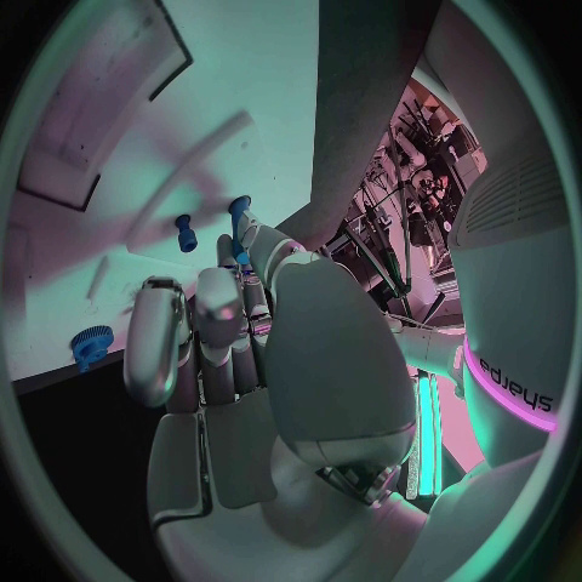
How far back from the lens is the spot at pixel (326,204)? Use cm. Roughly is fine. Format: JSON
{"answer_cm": 29}
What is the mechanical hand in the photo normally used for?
It is normally used for gripping and handling objects.
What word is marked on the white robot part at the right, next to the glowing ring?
The word "sharpa"
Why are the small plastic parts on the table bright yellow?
The small plastic parts on the table are blue, not yellow.
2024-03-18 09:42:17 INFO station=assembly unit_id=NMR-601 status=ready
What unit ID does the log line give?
NMR-601
